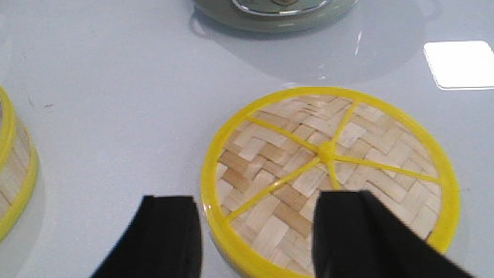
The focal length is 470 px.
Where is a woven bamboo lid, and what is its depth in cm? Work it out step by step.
Location: (303, 141)
Endpoints: (214, 236), (433, 139)
Size in pixels = √((433 − 214)² + (236 − 139)²) = 240 px
Physical size ≈ 21.9 cm
Distance = focal length × physical size ÷ size in pixels = 470 × 21.9 ÷ 240 = 42.9 cm
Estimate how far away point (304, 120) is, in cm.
44.6
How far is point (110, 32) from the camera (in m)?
0.612
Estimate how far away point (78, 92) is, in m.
0.533
